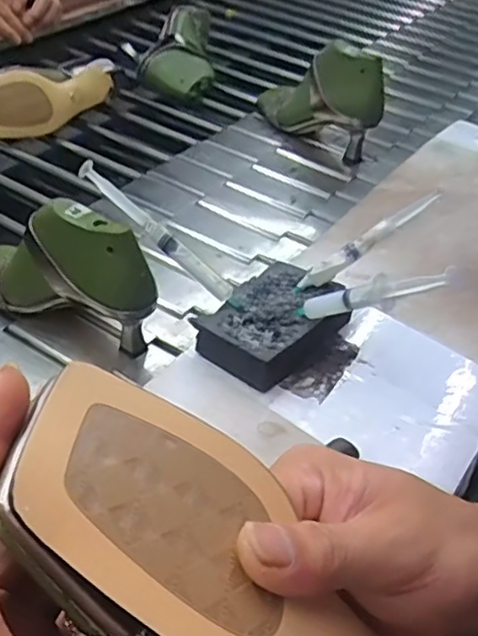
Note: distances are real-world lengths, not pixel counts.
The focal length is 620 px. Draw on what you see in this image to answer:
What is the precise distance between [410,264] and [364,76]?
1.135 feet

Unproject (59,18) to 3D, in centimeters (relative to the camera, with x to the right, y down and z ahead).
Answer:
(-30.3, -47.9, 118.6)

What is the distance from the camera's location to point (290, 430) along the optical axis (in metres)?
0.48

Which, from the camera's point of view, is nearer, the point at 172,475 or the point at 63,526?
the point at 63,526

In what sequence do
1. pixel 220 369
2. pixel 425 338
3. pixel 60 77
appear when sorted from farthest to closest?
pixel 60 77
pixel 425 338
pixel 220 369

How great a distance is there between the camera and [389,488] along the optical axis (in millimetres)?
221

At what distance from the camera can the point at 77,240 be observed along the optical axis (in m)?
0.56

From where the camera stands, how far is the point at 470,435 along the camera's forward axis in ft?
1.61

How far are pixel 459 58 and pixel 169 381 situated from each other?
3.532ft

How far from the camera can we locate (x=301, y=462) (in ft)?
0.75

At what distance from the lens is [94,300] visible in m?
0.57

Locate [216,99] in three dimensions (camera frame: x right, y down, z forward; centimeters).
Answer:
(-3.8, -33.1, 110.8)

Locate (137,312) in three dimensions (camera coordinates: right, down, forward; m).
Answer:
(-0.092, 0.001, 0.576)

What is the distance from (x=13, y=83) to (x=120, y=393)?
827 millimetres

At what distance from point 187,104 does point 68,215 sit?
1.917 feet

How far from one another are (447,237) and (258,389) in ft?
1.03

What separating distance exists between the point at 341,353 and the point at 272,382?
0.07 metres

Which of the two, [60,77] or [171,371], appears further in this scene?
[60,77]

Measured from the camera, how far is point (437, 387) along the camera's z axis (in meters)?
0.53

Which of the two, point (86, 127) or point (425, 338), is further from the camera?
point (86, 127)

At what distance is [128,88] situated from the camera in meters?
1.09

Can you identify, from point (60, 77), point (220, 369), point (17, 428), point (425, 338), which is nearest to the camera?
point (17, 428)

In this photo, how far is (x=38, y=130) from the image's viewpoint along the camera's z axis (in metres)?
0.95
